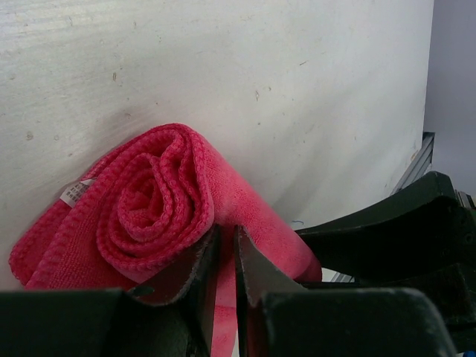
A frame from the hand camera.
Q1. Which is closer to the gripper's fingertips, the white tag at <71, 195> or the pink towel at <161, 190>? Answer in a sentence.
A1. Between the white tag at <71, 195> and the pink towel at <161, 190>, my fingertips are closest to the pink towel.

